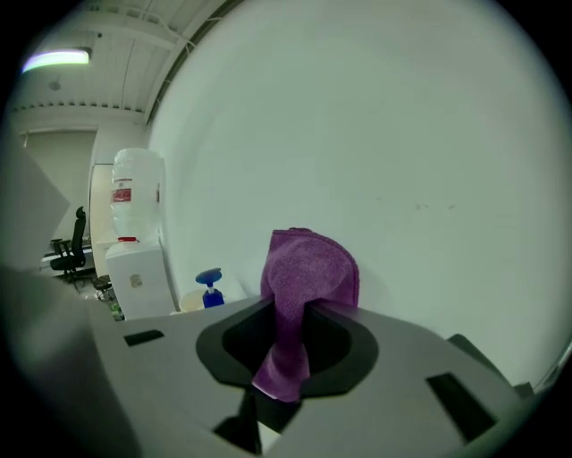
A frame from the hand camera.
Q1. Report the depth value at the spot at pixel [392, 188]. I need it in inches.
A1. 3.6

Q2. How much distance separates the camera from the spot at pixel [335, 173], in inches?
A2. 4.5

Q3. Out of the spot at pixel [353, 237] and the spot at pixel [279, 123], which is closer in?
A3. spot at pixel [353, 237]

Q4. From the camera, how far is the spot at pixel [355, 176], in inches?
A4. 4.2

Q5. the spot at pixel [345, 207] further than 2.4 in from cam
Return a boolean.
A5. true

